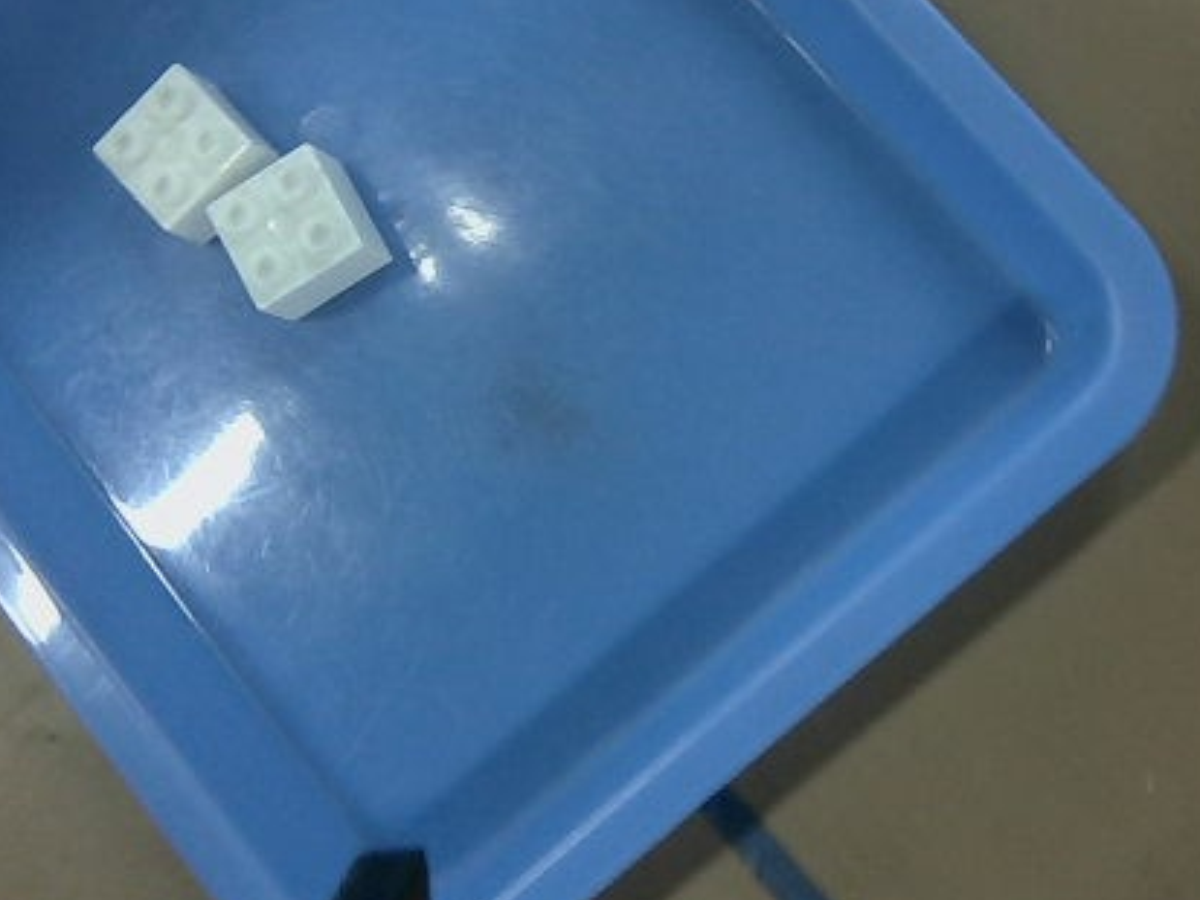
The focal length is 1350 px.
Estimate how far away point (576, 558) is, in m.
0.343
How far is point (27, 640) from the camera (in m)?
0.331
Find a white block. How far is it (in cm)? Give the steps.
Position in the image: (300, 239)
Edge pixels: (258, 172), (335, 295)
Size in the image = √((335 − 258)² + (295 − 172)²) = 145 px
Actual size ≈ 3.6 cm
Depth = focal length × actual size ÷ size in the image = 1350 × 3.6 ÷ 145 = 33.5 cm
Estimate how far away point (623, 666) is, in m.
0.340
